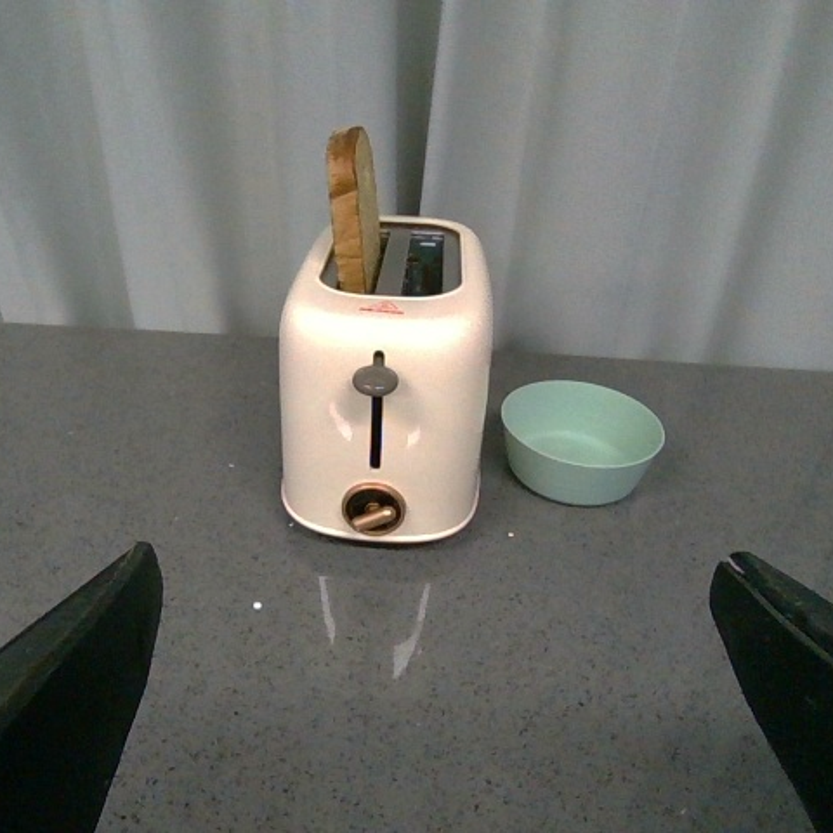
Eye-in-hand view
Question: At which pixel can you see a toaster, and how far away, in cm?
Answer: (387, 400), 38 centimetres

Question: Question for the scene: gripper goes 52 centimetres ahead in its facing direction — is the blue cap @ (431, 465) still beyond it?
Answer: Can't see any blue cap

